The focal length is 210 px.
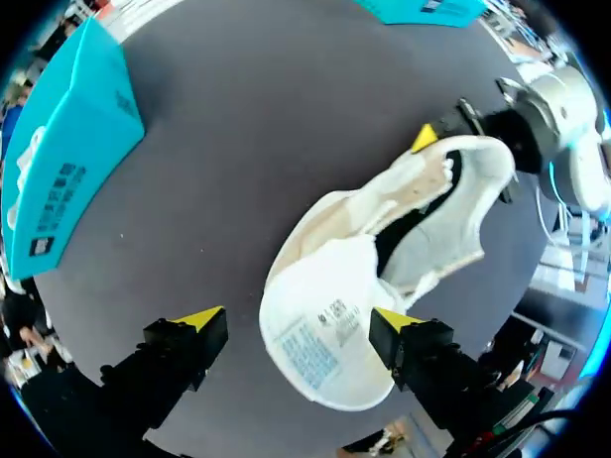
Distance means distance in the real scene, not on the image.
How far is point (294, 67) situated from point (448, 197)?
0.793 ft

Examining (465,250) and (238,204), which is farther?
(238,204)

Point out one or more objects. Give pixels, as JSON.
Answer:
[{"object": "tongue", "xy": [316, 350]}]

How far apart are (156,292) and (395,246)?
29.0 centimetres

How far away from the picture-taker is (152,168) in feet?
0.648

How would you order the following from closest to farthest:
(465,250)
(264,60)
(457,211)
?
(465,250), (457,211), (264,60)

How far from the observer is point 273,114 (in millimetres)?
208

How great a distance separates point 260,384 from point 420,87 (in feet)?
1.573

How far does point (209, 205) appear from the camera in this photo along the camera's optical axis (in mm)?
208

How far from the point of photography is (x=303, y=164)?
0.704ft

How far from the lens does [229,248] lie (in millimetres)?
213

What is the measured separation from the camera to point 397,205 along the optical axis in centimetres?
13.5

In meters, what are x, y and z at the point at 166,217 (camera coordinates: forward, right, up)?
(0.204, -0.161, 0.014)

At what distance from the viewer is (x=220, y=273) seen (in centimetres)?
21.4

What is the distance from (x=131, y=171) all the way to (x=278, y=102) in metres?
0.206

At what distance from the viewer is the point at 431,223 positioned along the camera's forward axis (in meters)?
0.192

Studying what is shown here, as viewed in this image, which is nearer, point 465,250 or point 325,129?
point 465,250

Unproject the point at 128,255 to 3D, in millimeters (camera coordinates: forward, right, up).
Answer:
(201, -231, -34)
